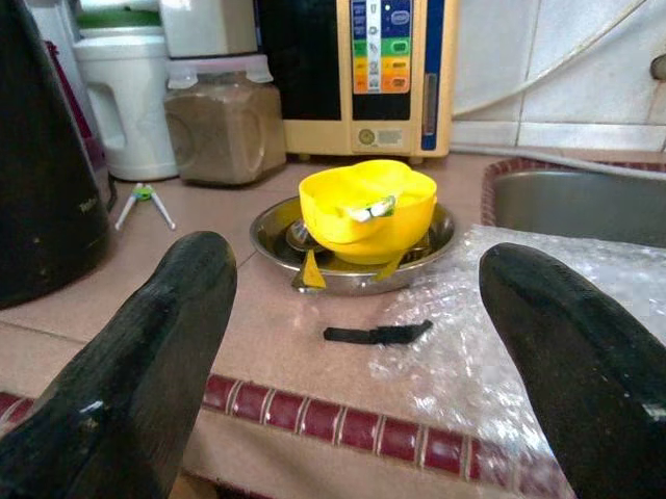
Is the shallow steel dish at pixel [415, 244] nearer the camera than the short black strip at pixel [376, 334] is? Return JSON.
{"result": false}
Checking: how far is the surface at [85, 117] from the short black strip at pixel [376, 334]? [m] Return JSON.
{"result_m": 0.537}
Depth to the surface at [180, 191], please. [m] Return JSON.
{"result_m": 0.510}
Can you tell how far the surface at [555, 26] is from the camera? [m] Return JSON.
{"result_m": 0.560}
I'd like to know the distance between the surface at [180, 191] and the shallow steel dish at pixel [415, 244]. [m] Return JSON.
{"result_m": 0.322}
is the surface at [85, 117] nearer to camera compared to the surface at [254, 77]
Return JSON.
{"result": false}
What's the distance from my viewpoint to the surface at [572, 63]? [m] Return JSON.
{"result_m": 0.570}
